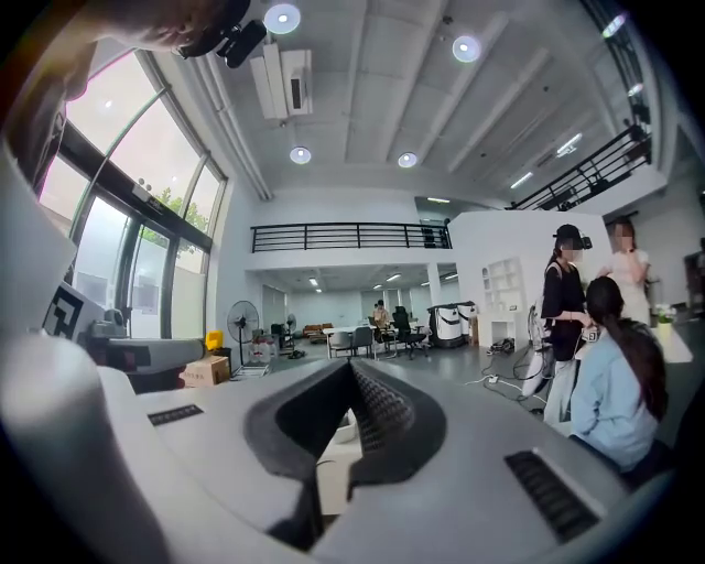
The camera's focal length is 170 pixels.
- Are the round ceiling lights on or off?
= Switched on
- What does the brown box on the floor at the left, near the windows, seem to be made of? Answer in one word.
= Cardboard
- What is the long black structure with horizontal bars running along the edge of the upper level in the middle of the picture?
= It is a railing.
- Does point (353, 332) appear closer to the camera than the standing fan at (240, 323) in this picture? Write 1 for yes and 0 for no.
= 0
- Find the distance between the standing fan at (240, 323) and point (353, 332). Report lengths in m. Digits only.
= 2.14
